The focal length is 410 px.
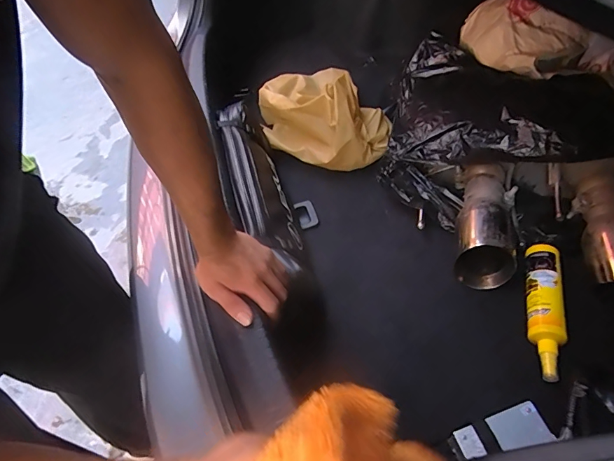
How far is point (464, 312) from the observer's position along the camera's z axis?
713mm

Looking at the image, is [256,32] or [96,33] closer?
[96,33]

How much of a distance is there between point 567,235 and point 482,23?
0.60m

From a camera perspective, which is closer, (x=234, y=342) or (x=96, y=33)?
(x=96, y=33)

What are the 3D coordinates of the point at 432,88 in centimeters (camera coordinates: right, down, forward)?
(26.6, -30.0, 85.2)

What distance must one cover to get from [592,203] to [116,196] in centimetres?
156.1

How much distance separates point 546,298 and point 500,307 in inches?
3.15

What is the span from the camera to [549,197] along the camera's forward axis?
0.79m

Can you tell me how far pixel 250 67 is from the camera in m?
1.18

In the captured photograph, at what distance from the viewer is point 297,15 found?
3.796ft

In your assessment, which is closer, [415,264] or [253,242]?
[253,242]

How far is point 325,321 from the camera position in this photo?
0.66 metres

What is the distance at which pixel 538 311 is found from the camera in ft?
2.04

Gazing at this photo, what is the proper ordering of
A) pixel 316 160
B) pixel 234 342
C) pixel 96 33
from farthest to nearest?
1. pixel 316 160
2. pixel 234 342
3. pixel 96 33

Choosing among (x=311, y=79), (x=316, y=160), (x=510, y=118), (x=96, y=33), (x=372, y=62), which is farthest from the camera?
(x=372, y=62)

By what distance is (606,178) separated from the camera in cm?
72.2

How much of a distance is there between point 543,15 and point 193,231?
3.045 feet

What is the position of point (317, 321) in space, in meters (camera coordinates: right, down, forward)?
(0.017, 0.144, 0.647)

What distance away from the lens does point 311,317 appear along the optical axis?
25.52 inches

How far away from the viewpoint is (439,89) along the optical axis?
847 mm

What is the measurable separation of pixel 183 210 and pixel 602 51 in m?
0.94

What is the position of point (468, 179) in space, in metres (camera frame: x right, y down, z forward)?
(0.314, -0.098, 0.777)

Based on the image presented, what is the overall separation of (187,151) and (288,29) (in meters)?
0.88
